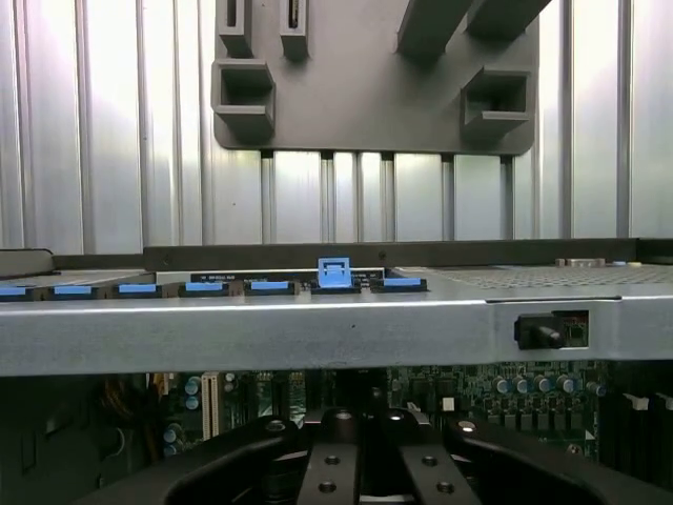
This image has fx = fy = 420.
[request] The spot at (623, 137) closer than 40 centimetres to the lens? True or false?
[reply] true
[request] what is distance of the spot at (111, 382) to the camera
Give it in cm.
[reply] 19.5 centimetres
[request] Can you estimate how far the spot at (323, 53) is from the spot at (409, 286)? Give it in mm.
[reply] 202 millimetres
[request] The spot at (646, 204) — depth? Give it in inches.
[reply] 10.8 inches
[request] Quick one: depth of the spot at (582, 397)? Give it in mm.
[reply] 259 millimetres
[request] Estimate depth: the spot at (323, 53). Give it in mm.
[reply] 268 millimetres
